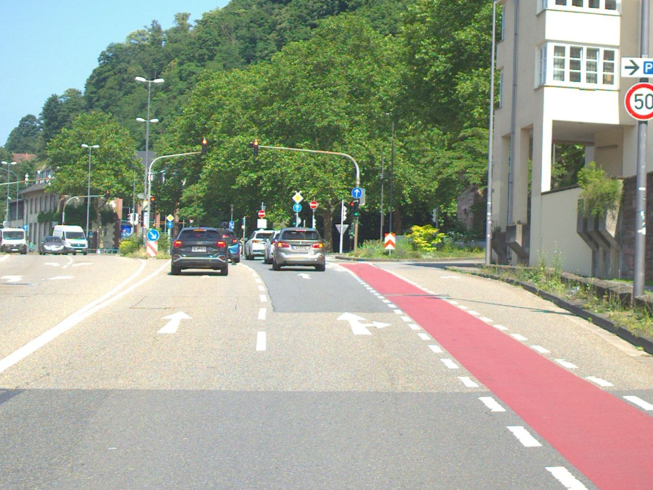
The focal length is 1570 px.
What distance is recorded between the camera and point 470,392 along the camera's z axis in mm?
14363

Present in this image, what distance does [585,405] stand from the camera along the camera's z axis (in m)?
13.1

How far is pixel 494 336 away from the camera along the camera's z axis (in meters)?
21.0

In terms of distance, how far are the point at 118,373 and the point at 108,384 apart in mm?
1050

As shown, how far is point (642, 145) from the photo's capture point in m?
56.8

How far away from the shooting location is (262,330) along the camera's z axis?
71.4 ft

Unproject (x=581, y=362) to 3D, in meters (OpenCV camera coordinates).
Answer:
(2.80, 1.28, 17.28)

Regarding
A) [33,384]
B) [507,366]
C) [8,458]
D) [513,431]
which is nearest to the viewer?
[8,458]

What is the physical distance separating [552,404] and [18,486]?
5.55 metres

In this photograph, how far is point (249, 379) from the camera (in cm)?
1541

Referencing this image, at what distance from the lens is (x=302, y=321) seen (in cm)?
2391

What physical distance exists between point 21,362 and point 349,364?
3.51m

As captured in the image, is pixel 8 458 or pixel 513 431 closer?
pixel 8 458

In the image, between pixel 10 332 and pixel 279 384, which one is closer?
pixel 279 384

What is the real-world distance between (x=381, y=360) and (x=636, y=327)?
18.6 feet

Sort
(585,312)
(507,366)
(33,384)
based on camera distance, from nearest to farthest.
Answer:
1. (33,384)
2. (507,366)
3. (585,312)

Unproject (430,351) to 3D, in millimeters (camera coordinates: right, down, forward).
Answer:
(1244, 1265, 18768)

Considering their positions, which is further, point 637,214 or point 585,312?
point 637,214

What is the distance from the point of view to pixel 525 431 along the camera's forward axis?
11.7 m

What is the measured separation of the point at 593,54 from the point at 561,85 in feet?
5.79

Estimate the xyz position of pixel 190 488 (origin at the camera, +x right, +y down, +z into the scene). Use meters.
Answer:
(-0.78, 1.40, 9.07)

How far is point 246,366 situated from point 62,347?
329cm

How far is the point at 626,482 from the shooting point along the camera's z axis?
930 cm
